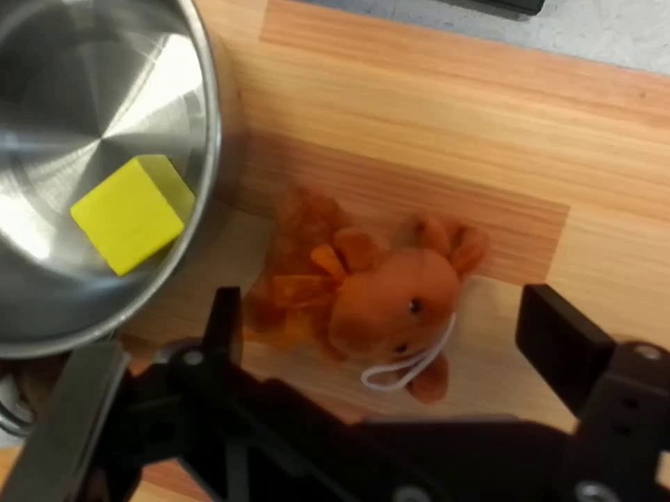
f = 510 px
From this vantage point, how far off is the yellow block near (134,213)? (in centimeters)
17.5 cm
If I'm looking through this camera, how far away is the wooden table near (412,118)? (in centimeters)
19.1 cm
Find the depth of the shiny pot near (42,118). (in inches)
7.8 in
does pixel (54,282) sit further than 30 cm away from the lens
No
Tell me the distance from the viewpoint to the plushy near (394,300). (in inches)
6.8 in
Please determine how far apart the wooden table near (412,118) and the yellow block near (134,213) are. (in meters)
0.106 m
